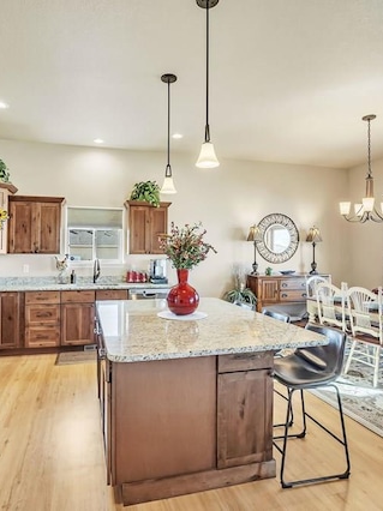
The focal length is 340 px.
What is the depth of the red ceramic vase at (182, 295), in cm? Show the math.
Opposite edges: (182, 268), (182, 315)
True size ≈ 36.3 cm
Size in the image = 315 - 268 = 47 px
Depth = focal length * true size / size in the image = 340 * 36.3 / 47 = 262.6 cm
